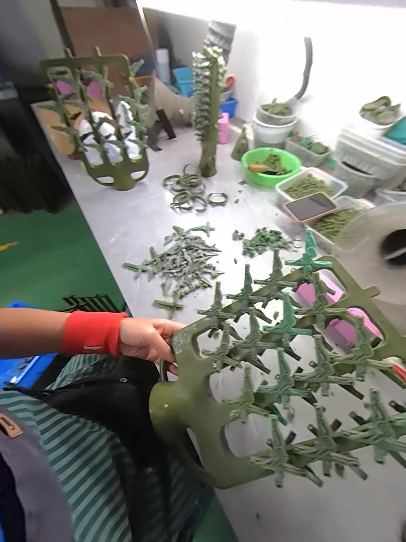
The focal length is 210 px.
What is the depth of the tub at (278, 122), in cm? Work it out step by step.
Edges: (274, 100), (274, 147)
Physical size ≈ 19.2 cm
Size in the image = 147 − 100 = 47 px
Distance = focal length × physical size / size in the image = 210 × 19.2 / 47 = 85.8 cm
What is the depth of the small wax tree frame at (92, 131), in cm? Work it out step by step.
Edges: (96, 49), (97, 182)
Physical size ≈ 41.1 cm
Size in the image = √((97 − 96)² + (182 − 49)²) = 133 px
Distance = focal length × physical size / size in the image = 210 × 41.1 / 133 = 64.9 cm
